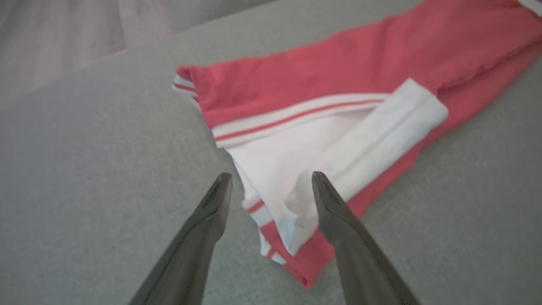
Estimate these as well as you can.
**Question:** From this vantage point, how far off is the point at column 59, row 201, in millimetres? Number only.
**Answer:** 153

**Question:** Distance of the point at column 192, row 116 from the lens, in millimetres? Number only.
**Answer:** 180

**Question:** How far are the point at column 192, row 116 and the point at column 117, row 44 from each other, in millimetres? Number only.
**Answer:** 1086

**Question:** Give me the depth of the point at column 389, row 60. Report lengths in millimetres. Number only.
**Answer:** 168

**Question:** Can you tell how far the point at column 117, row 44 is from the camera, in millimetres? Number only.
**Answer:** 911

